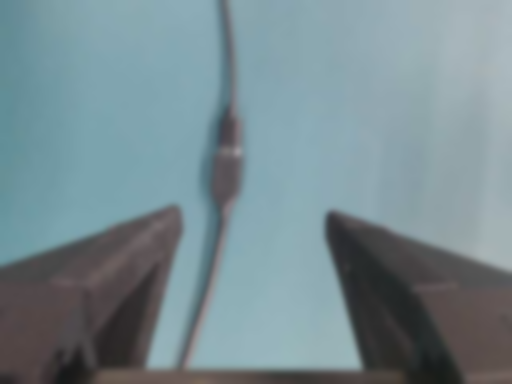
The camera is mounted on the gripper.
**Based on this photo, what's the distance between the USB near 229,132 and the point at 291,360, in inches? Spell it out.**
Six inches

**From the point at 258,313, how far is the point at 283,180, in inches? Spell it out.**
Three inches

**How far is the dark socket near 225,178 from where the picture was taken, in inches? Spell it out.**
Twelve inches

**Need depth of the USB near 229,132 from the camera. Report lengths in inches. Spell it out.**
Twelve inches

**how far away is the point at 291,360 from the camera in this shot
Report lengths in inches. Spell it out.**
Thirteen inches

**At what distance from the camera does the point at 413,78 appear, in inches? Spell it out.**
Thirteen inches

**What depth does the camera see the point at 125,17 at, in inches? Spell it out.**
Twelve inches

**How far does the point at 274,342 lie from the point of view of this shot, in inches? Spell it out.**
Thirteen inches

